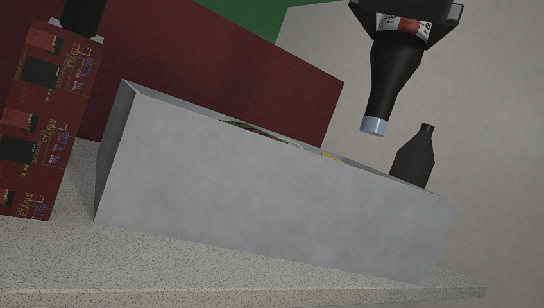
[request] depth of the box @ 43,117
Answer in millimeters.
[reply] 420 mm.
[request] dist the box @ 43,117 to the bottle @ 392,67? Answer in millimeters.
[reply] 385 mm.
[request] How far is pixel 7,177 from pixel 378,75? Answer in millimeters.
[reply] 422 mm.
[request] What is the distance between the camera and pixel 165,208? Answer in millimeters.
[reply] 520 mm.
